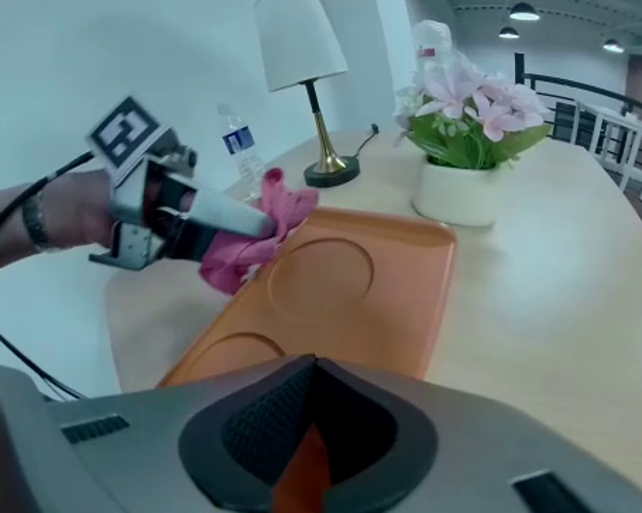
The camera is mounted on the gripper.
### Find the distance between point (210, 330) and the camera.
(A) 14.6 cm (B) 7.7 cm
(A)

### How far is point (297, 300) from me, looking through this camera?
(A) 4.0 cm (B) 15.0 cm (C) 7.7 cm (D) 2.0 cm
(B)

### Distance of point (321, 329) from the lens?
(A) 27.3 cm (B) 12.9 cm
(B)

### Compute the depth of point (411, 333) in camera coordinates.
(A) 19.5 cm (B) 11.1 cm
(B)

